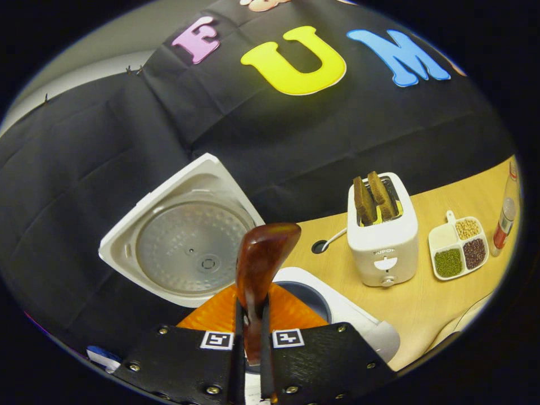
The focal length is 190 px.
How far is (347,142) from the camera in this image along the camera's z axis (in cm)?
55.4

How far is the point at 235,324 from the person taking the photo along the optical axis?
0.074 metres

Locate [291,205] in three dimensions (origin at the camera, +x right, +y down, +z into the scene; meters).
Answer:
(0.090, 0.015, 0.764)

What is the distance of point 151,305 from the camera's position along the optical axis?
48.9cm

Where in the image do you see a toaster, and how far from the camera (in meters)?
(384, 242), 0.233 meters

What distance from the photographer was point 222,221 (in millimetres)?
231

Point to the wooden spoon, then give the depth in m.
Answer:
(257, 264), 0.083 m

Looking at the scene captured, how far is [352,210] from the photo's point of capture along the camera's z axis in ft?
1.099

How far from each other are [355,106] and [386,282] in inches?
22.61

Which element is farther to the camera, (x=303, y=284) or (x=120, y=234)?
(x=303, y=284)

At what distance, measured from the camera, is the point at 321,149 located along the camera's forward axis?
1.964 ft

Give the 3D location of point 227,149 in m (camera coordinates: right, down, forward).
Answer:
(-0.176, -0.258, 0.723)

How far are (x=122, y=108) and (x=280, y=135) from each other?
2.716ft

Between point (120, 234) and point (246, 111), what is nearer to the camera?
point (120, 234)

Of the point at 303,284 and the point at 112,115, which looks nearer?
the point at 303,284

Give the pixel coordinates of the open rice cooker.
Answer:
(339,306)

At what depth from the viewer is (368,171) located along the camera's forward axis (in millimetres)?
582

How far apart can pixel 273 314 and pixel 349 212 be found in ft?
0.974

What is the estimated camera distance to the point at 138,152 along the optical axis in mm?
617

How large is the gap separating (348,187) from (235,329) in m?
0.663
